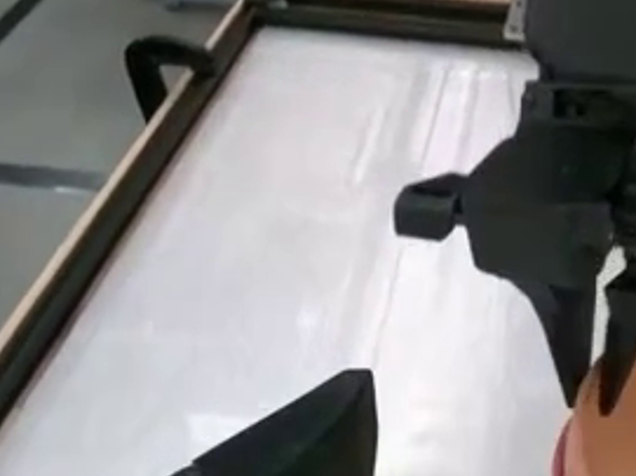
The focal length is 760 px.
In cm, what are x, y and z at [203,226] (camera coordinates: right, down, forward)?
(-9.4, -0.9, 69.6)

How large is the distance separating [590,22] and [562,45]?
11mm

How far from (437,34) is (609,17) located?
0.68 m

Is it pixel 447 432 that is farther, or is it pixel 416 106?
pixel 416 106

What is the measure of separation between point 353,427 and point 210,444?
0.47m

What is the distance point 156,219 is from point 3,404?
0.654 feet

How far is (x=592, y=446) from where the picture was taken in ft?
1.06

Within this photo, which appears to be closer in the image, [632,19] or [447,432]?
[632,19]

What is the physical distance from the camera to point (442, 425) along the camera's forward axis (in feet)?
1.72

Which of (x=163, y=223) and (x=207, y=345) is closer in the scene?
(x=207, y=345)

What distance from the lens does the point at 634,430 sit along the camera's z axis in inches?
12.80

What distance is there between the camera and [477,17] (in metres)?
0.88

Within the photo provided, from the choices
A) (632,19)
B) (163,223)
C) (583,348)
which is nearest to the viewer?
(632,19)

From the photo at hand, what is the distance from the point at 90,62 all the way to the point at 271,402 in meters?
1.99

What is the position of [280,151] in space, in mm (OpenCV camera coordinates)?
(-31, -83, 759)

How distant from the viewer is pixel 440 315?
0.59m

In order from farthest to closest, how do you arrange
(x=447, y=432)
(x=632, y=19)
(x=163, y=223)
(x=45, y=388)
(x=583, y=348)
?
(x=163, y=223) > (x=45, y=388) > (x=447, y=432) > (x=583, y=348) > (x=632, y=19)

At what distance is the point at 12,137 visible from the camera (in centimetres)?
214.0

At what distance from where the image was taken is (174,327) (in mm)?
619

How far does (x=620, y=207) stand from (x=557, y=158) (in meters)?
0.03

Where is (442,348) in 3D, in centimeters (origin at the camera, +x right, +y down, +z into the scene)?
(9.5, 8.4, 57.2)

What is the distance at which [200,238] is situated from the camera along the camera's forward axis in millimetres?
687

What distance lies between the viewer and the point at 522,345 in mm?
562
